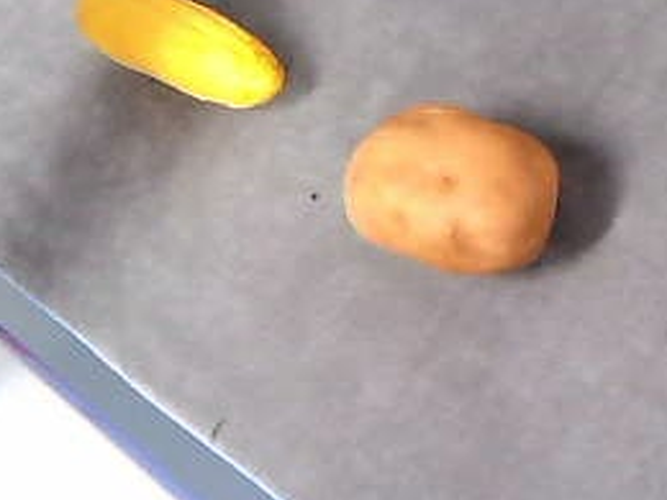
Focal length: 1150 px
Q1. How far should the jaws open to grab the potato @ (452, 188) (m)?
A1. 0.058m.

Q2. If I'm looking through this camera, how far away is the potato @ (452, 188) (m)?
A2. 0.422m.

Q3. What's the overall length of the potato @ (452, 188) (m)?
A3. 0.083m.

